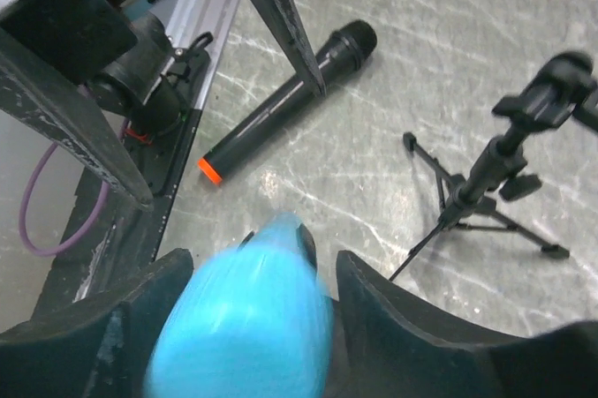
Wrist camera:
[INFO] side offset from the gripper to the small black stand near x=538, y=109: 11cm right.
[INFO] the black mic along-axis offset from the fingertips: 31cm.
[INFO] the black mic left/right from fingers: 8cm right.
